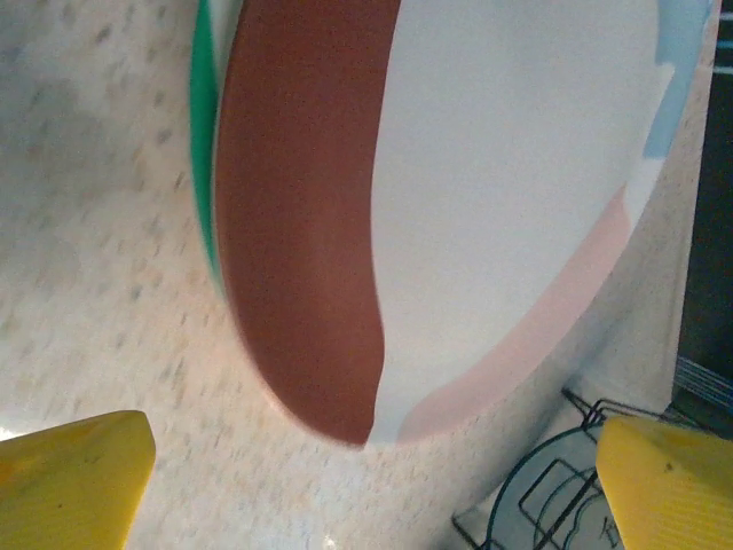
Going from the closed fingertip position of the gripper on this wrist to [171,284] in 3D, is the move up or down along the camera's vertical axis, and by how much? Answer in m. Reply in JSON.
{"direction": "up", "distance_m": 0.031}

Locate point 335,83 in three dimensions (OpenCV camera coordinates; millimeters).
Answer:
(-8, -50, 116)

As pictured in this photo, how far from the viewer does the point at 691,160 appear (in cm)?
33.3

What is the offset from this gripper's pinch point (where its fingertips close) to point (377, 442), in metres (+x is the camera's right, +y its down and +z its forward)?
(0.003, 0.036, 0.093)

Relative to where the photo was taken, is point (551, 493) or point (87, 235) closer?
point (87, 235)

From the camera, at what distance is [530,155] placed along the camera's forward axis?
0.196 meters

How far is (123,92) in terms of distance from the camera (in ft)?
0.328

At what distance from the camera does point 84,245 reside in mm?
109

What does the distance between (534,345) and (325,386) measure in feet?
0.484

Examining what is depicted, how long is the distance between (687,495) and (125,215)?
128 millimetres

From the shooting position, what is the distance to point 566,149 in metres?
0.210

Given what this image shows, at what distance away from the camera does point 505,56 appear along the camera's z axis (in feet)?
0.543

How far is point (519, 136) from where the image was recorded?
0.613 ft

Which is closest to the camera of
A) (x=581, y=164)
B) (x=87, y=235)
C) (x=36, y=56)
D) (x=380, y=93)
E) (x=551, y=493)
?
(x=36, y=56)

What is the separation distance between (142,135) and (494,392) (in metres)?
0.205

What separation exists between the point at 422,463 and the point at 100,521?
23.3 cm

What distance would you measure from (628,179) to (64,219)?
26.2 cm

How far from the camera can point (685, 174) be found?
33.9cm

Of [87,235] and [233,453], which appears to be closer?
[87,235]

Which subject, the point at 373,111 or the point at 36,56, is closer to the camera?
the point at 36,56

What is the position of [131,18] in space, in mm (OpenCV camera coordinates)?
(-51, -55, 95)

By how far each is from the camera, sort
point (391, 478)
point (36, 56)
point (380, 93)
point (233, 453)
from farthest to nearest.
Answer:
point (391, 478) → point (233, 453) → point (380, 93) → point (36, 56)

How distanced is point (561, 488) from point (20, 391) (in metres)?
0.395

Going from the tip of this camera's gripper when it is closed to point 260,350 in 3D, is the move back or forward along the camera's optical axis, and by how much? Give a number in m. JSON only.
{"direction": "forward", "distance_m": 0.033}

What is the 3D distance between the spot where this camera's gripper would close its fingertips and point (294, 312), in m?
0.053

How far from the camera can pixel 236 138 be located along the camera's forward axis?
0.099 meters

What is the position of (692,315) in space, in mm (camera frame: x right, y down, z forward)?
(395, 50, 534)
